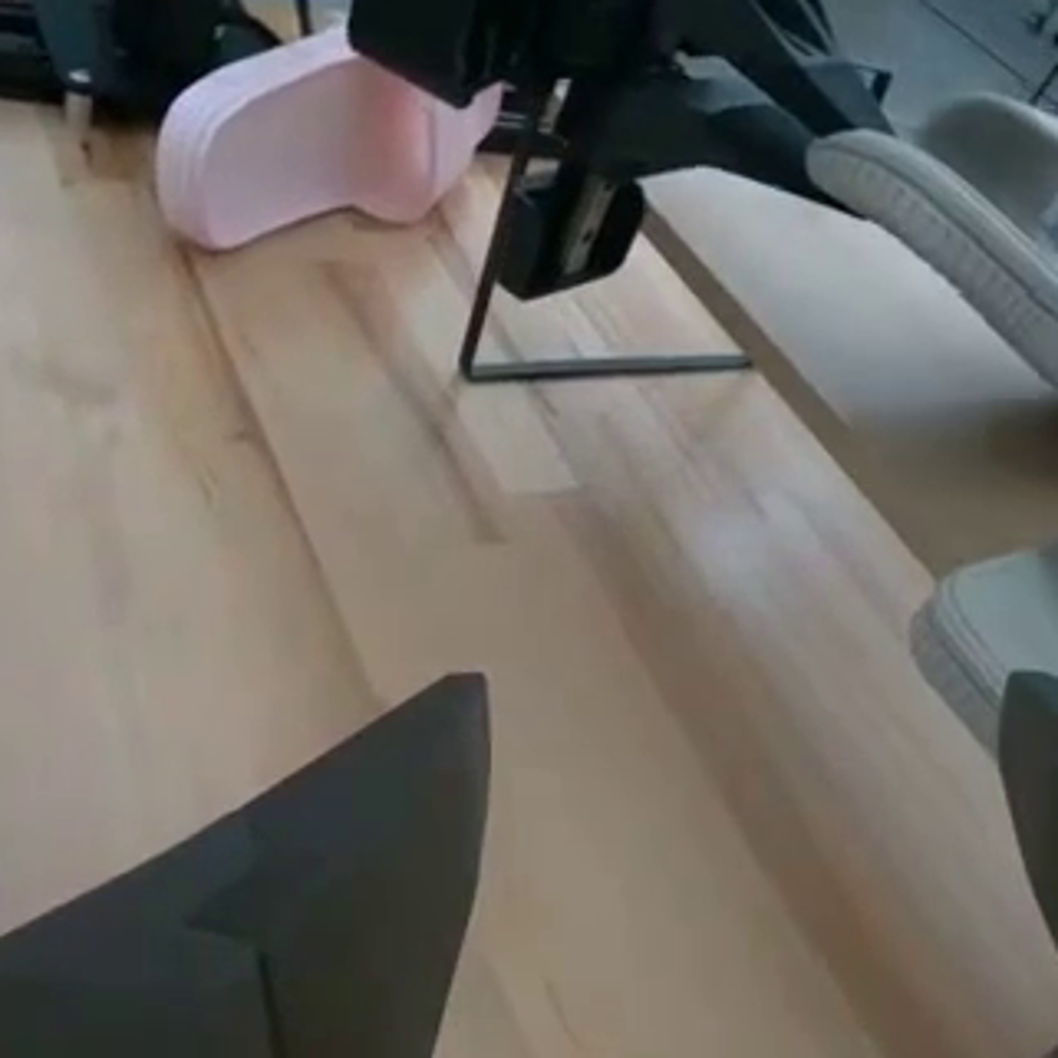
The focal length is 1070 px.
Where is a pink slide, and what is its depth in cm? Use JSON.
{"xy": [298, 136], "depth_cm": 52.6}
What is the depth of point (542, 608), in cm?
43.8
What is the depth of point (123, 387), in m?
0.433
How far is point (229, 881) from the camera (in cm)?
6.3
